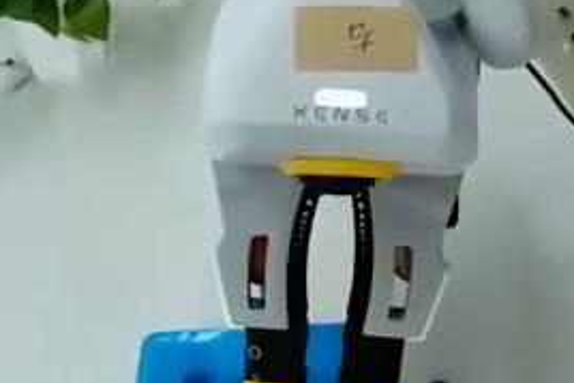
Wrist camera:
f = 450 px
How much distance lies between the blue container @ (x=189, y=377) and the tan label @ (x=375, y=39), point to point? 9.4 inches
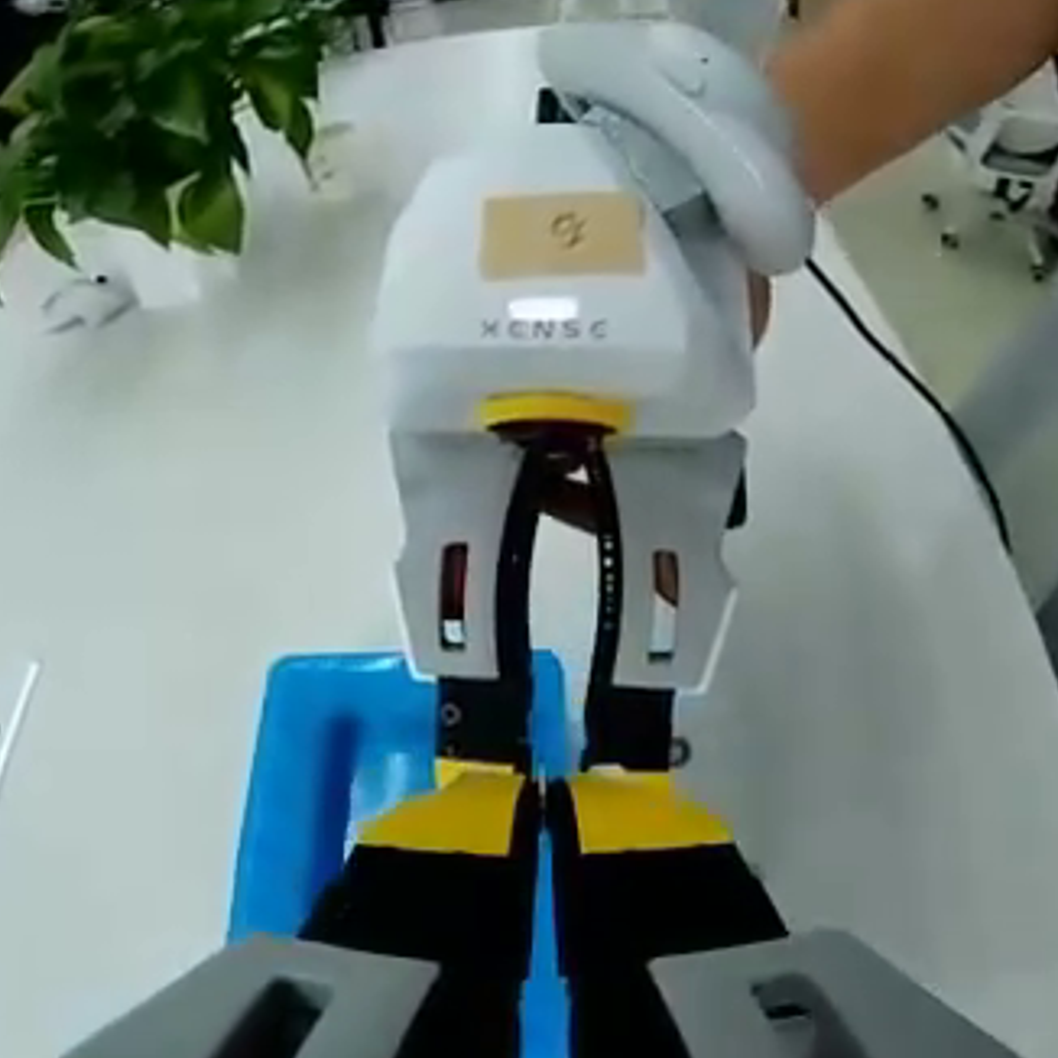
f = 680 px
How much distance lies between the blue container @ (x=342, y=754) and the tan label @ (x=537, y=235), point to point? 10.3 inches
